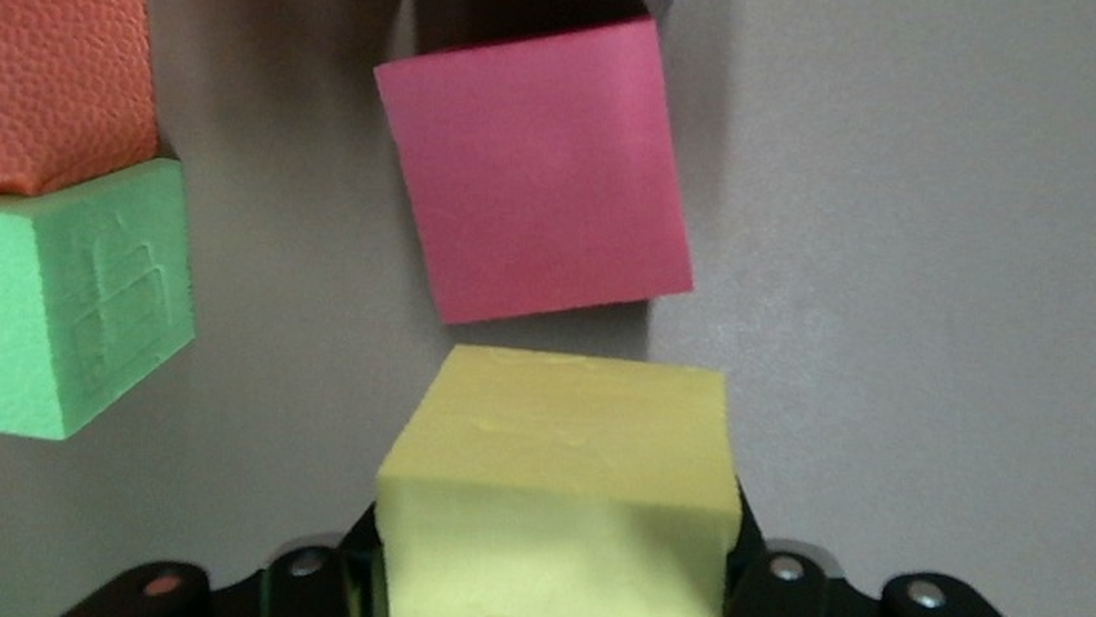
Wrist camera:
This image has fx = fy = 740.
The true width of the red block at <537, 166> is 5.9 cm.
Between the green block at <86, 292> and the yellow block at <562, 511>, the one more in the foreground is the yellow block.
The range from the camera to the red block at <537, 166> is 16.2 cm.
